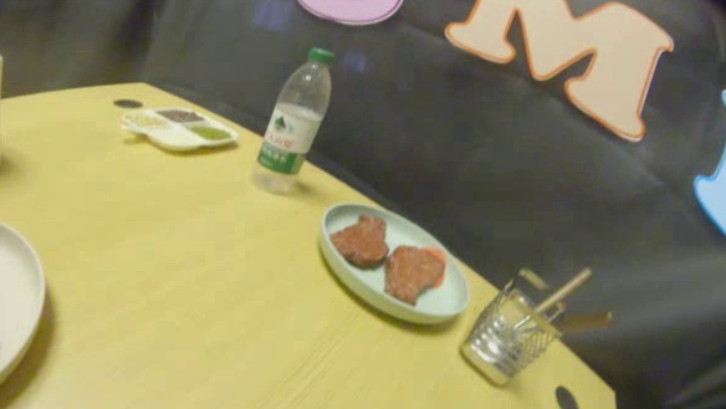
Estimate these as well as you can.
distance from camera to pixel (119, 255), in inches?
roughly 12.6 in
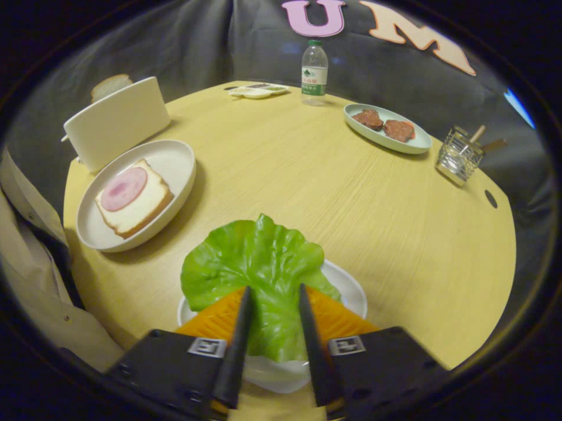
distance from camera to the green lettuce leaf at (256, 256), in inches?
roughly 6.0 in
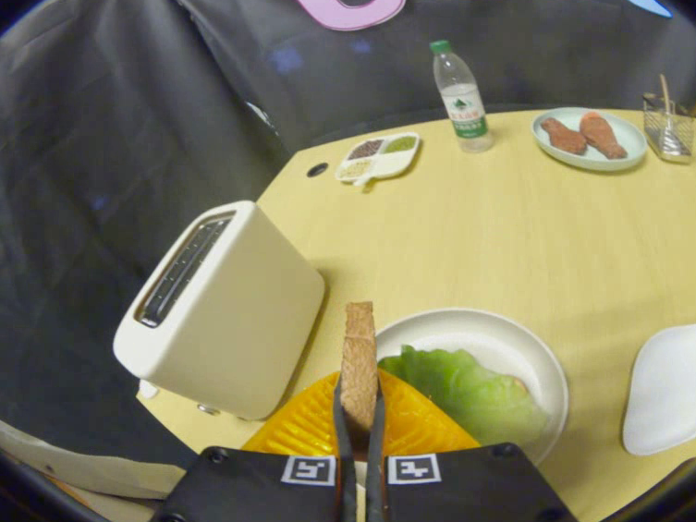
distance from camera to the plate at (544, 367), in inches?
roughly 7.7 in
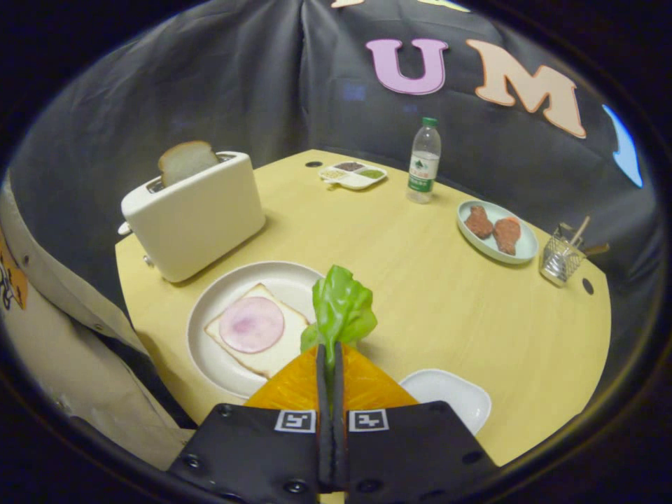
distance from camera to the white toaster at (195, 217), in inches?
roughly 11.1 in
